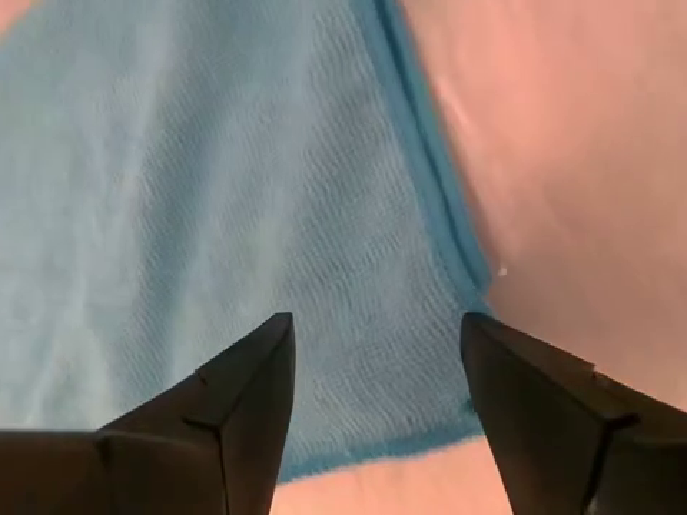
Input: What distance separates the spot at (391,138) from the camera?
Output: around 0.139 metres
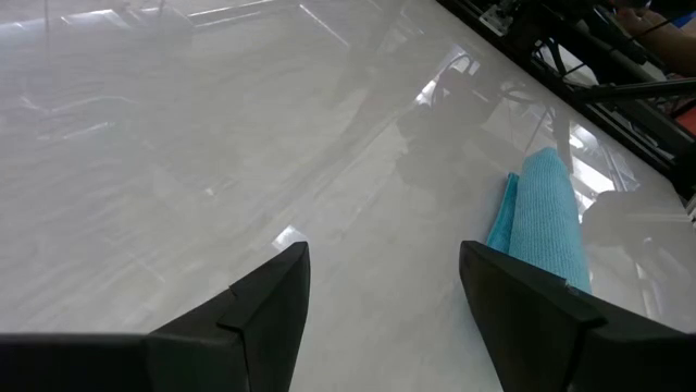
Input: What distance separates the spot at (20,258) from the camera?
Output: around 0.133 metres
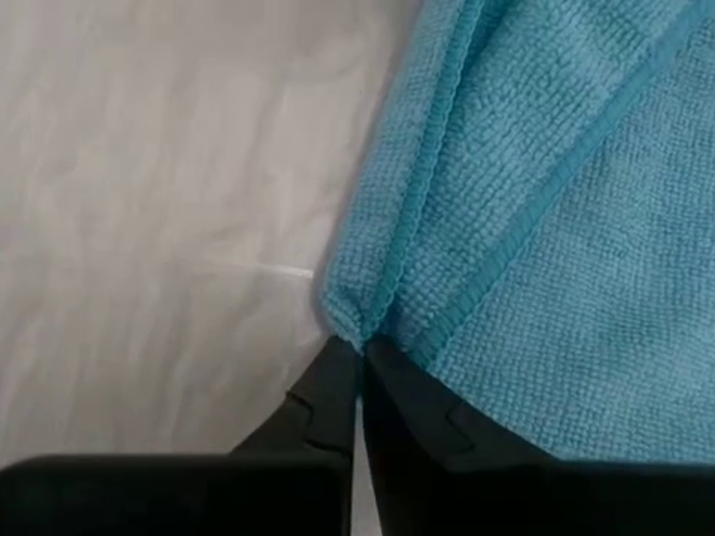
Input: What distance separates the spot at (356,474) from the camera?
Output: around 0.108 metres
